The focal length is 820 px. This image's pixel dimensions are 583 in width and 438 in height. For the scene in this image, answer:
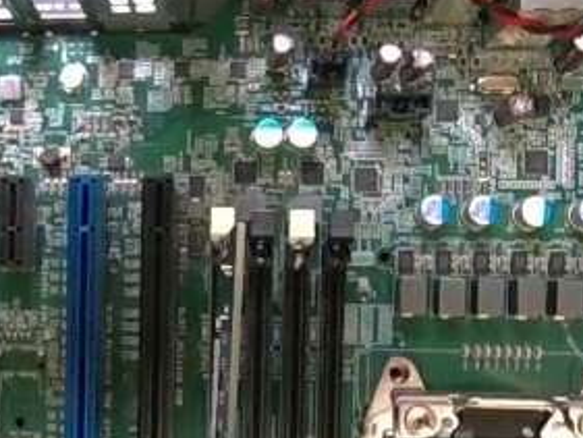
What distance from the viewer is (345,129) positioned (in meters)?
0.241

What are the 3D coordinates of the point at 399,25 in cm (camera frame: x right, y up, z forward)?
(2.9, 5.3, 24.5)

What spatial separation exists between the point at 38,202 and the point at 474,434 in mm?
139

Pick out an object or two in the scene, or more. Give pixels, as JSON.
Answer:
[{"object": "ram", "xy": [220, 428]}]

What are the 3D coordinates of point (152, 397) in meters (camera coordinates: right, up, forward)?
(-0.039, -0.050, 0.223)

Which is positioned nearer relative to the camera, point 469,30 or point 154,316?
point 154,316

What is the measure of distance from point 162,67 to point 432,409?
0.122 m

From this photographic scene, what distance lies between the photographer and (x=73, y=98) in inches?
9.27

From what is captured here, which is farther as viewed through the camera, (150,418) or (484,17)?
(484,17)

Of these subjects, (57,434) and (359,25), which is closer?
(57,434)

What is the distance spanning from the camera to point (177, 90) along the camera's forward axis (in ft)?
0.782

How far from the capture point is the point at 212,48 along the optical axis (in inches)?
9.46

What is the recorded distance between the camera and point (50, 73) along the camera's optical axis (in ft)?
0.773

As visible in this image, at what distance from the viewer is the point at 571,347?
0.239m

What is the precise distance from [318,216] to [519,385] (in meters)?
0.073

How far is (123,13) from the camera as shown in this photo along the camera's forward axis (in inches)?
8.90

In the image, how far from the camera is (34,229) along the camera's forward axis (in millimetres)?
227

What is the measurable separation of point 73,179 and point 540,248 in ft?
0.428
